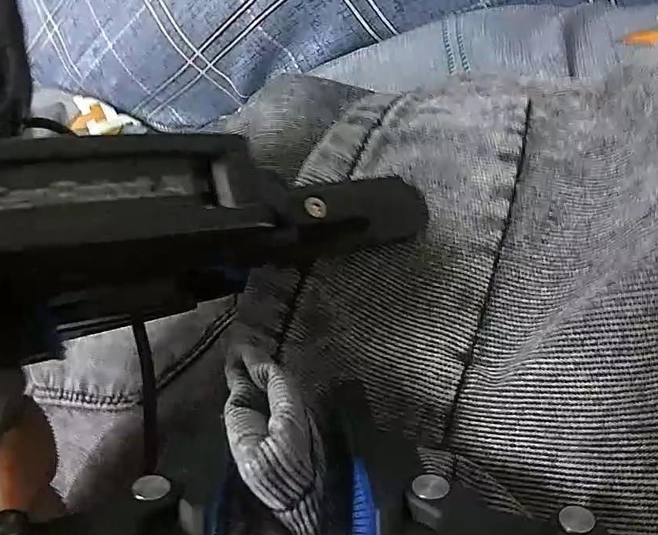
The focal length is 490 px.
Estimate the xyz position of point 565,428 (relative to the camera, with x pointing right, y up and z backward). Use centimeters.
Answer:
(5.0, -3.3, -9.0)

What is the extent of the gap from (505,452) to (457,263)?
0.052 m

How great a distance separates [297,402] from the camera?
0.351ft

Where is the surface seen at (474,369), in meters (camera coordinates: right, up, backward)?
(0.035, -0.024, -0.112)

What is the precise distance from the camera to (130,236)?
69mm

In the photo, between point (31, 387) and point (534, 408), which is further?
point (31, 387)

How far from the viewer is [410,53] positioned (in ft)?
0.918

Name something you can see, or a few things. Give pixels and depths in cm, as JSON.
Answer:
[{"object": "pants", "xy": [630, 281], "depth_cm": 9.2}, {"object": "grey fabric", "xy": [276, 446], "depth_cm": 9.7}]

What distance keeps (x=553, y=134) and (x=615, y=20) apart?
14.9 centimetres

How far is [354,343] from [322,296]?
1.6 cm

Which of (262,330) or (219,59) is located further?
(219,59)

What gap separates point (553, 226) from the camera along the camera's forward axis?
120mm

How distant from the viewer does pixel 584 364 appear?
92 millimetres

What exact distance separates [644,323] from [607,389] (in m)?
0.016

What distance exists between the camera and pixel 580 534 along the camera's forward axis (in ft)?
0.218

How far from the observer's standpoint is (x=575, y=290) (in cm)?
10.4

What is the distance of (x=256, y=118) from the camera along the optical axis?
0.726 feet

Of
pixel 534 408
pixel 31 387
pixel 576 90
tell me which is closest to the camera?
pixel 534 408
